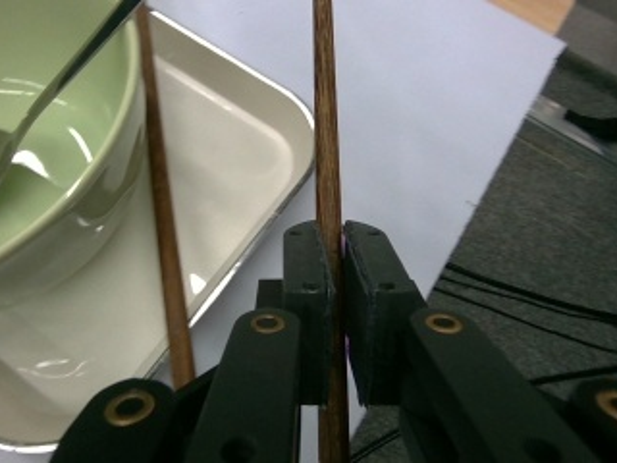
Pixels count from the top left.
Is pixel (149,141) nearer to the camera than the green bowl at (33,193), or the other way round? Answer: That's the green bowl at (33,193).
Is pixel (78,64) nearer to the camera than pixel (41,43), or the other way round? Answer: That's pixel (78,64).
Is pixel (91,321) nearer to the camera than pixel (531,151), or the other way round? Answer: That's pixel (91,321).
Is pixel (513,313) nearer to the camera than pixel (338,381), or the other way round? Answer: That's pixel (338,381).
